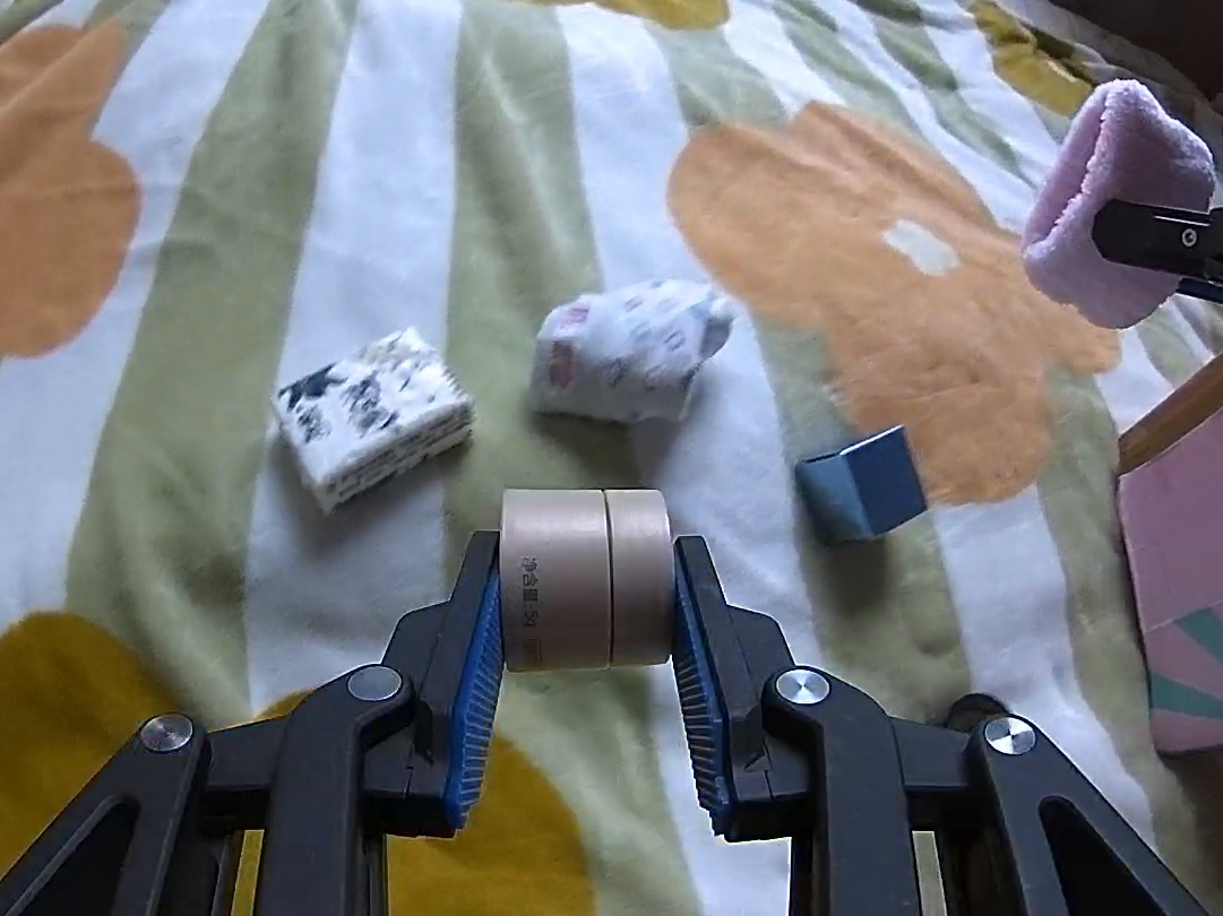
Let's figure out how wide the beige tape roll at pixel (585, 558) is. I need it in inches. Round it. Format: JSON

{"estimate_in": 1}

